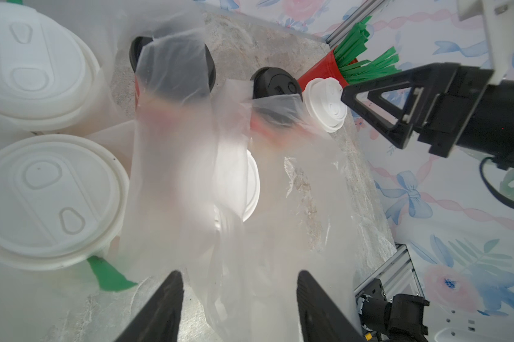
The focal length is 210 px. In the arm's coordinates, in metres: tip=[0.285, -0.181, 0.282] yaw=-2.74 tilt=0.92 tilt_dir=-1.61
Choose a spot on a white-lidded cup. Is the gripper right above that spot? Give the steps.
White-lidded cup: pixel (45, 196)
Spot straight below the gripper: (157, 250)
Gap right in the image: about -0.099 m
Gap up in the image: about 0.040 m
Image right, in the arm's axes = (cos(yaw), sin(yaw)) = (cos(-2.74), sin(-2.74)) = (-0.920, -0.391)
Image up, in the arm's axes = (-sin(yaw), cos(yaw)) = (0.391, -0.920)
Move = gap right * image right + gap up * image up = -0.099 * (-0.920, -0.391) + 0.040 * (0.391, -0.920) = (0.107, 0.002) m
Target = tip + move = (0.285, -0.181) + (0.107, 0.002) = (0.392, -0.179) m
Length of the move = sqrt(0.107^2 + 0.002^2) = 0.107 m
Lined up (within 0.02 m)? 0.107 >= 0.02, so no
